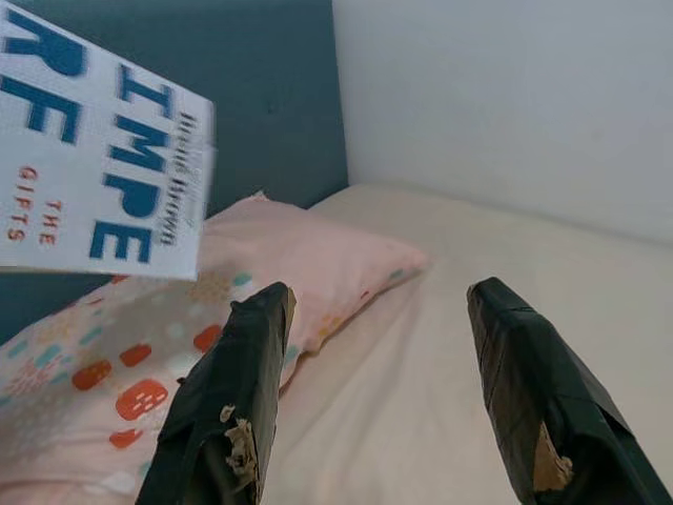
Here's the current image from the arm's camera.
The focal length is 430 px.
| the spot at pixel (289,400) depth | 0.555 m |
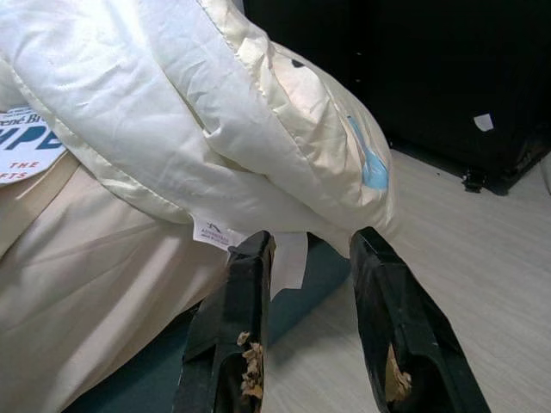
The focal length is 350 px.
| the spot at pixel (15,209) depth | 0.276 m |
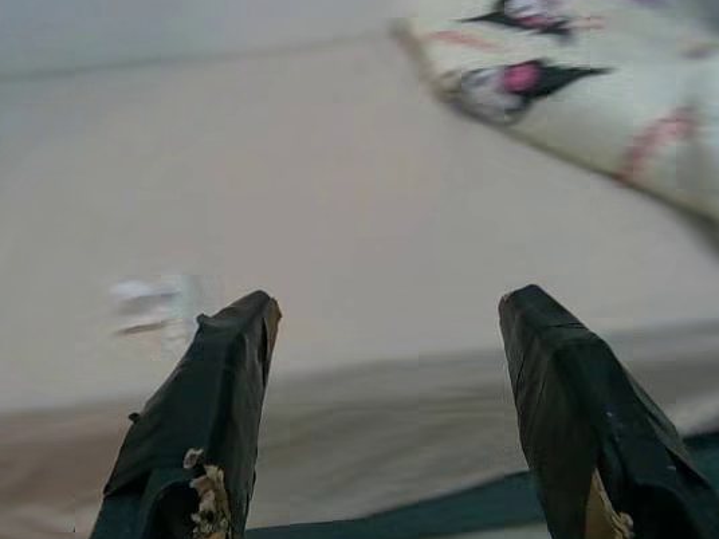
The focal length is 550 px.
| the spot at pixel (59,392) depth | 0.521 m |
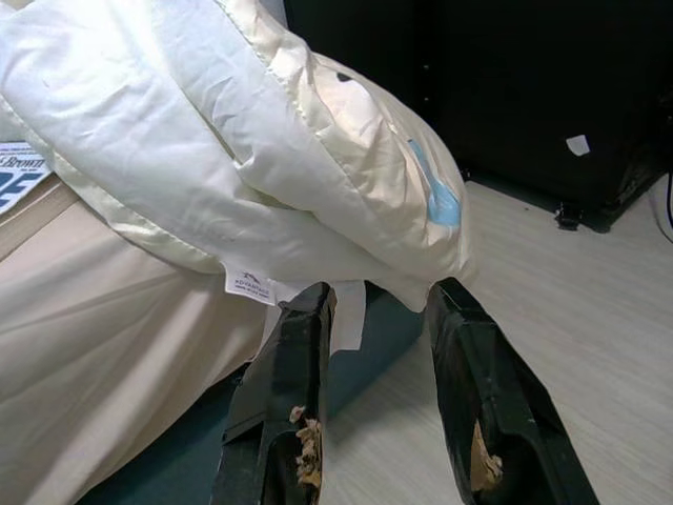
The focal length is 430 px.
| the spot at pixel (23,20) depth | 0.287 m |
